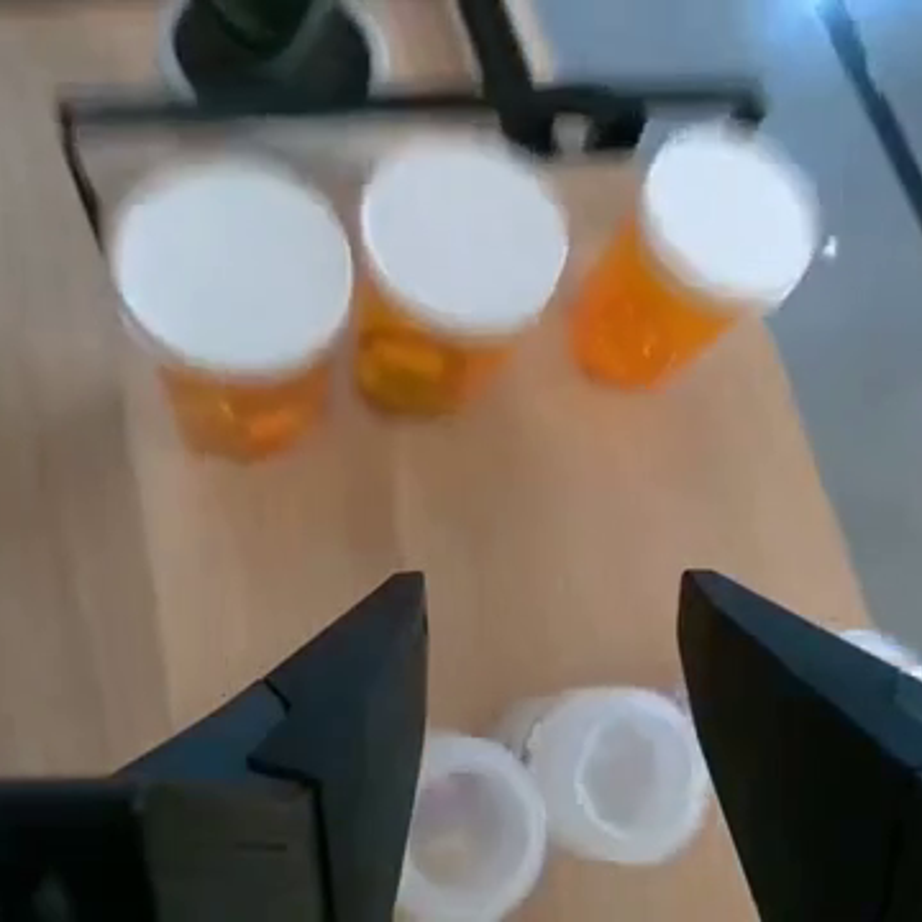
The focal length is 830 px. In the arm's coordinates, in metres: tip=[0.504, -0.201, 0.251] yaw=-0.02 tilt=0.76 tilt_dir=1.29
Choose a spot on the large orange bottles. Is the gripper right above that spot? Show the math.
Large orange bottles: at (457, 270)
Spot straight below the gripper: (366, 721)
Error right in the picture: about -0.008 m, after correcting for the viewing angle (in raw pixels, the point is right of the landing spot)
Error up in the picture: about 0.076 m
Picture right, in the arm's axes = (cos(yaw), sin(yaw)) = (cos(-0.02), sin(-0.02)) = (1.000, -0.020)
Picture up, in the arm's axes = (-sin(yaw), cos(yaw)) = (0.020, 1.000)
Move = error right * picture right + error up * picture up = -0.008 * (1.000, -0.020) + 0.076 * (0.020, 1.000) = (-0.006, 0.076) m
New position = tip + move = (0.504, -0.201) + (-0.006, 0.076) = (0.498, -0.125) m
Distance to move = sqrt((-0.006)^2 + 0.076^2) = 0.076 m
Lined up (within 0.02 m)? 0.076 >= 0.02, so no
